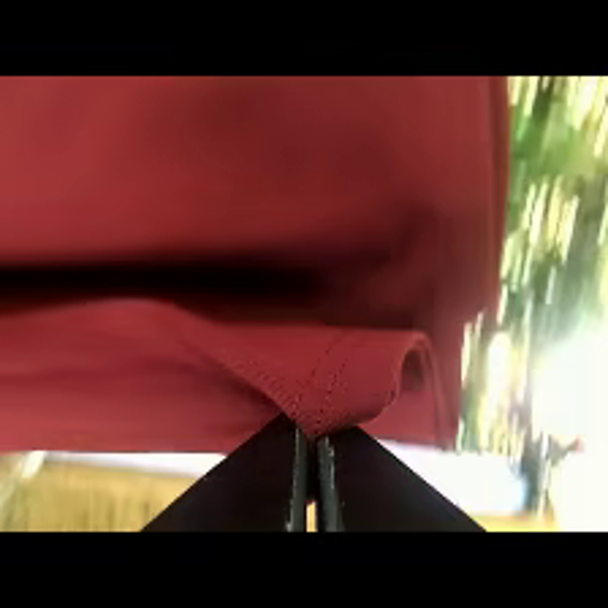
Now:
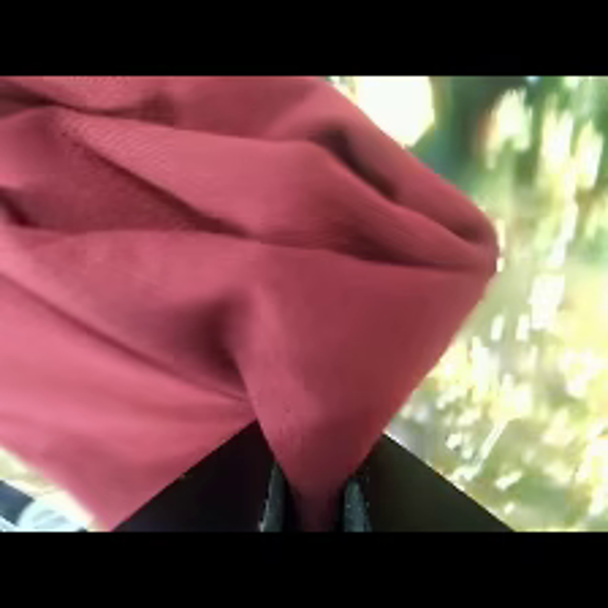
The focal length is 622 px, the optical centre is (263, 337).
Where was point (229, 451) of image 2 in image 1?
on the gripper
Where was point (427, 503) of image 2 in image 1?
on the gripper
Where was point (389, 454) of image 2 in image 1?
on the gripper
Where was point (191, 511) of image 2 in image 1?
on the gripper
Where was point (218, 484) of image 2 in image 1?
on the gripper
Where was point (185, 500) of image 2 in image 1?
on the gripper
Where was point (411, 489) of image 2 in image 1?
on the gripper
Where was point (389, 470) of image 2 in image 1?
on the gripper
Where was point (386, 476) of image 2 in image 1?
on the gripper
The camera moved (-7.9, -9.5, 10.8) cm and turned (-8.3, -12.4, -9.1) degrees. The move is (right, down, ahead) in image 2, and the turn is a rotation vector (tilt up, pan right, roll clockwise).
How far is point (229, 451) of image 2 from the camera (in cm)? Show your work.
In image 1: it moves with the camera, so can't triangulate
Depth ≈ 13.6 cm
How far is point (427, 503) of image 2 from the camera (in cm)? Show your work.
In image 1: it moves with the camera, so can't triangulate
Depth ≈ 11.2 cm
